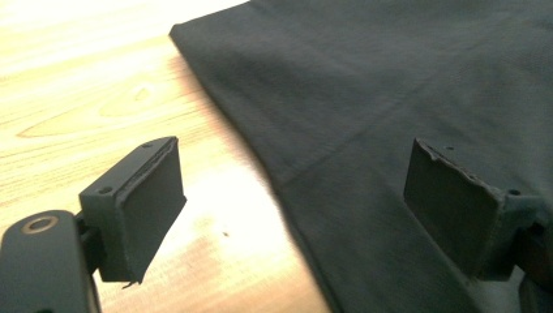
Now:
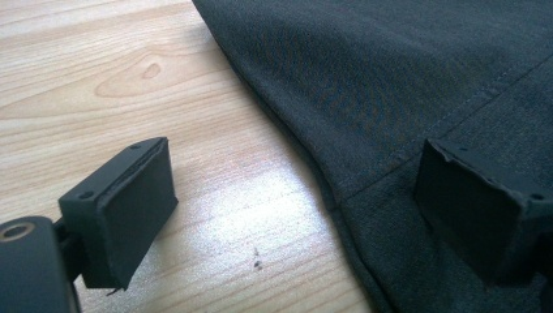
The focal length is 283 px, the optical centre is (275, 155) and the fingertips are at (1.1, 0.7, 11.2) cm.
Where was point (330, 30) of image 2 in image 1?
[277, 59]
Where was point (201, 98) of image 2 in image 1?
[182, 114]
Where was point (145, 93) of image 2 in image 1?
[138, 112]
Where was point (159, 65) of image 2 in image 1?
[148, 89]
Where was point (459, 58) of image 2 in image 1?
[373, 77]
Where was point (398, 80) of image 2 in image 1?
[329, 93]
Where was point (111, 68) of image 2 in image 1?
[110, 93]
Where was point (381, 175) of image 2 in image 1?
[312, 165]
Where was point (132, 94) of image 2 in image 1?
[128, 114]
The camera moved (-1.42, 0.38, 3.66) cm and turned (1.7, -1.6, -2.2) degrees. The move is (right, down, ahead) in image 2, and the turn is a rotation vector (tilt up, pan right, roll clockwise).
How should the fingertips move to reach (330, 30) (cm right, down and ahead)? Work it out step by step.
Same point in image 1: (277, 59)
Lens distortion: small
With the camera's turn undone = (277, 59) rotated by (-1.7, 1.6, 2.2) degrees = (288, 68)
Disparity in x = 288 − 330 = -42 px
Pixels from centre = 288 − 275 = 13 px
Depth = (focal length × move right − pixels from centre × move ahead) / disparity = (283 × (-1.42) − 13 × 3.66) / (-42) = (-401.86 − 47.58) / (-42) = -449.44 / (-42) = 10.7 cm
Right of the camera = (x − centre x) × depth / focal length = (330 − 275) × 10.7 / 283 = 2.1 cm
Down from the camera = (y − centre y) × depth / focal length = (30 − 155) × 10.7 / 283 = -4.7 cm
Offset = (right, down, depth) − fingertips = (2.1, -4.7, 10.7) − (1.1, 0.7, 11.2) = (1.0, -5.4, -0.5) cm
Between the fingers? no
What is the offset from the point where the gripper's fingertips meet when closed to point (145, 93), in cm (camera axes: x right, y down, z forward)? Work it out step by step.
Same point in image 1: (138, 112)
Lens distortion: small
With the camera's turn undone = (138, 112) rotated by (-1.7, 1.6, 2.2) degrees = (150, 116)
Disparity in y = 116 − 93 = 23 px
Pixels from centre = 116 − 155 = -39 px
Depth = (focal length × move down − pixels from centre × move ahead) / disparity = (283 × 0.38 − (-39) × 3.66) / 23 = (107.54 − (-142.74)) / 23 = 250.28 / 23 = 10.9 cm
Right of the camera = (x − centre x) × depth / focal length = (145 − 275) × 10.9 / 283 = -5.0 cm
Down from the camera = (y − centre y) × depth / focal length = (93 − 155) × 10.9 / 283 = -2.4 cm
Offset = (right, down, depth) − fingertips = (-5.0, -2.4, 10.9) − (1.1, 0.7, 11.2) = (-6.1, -3.1, -0.3) cm
Between the fingers? no
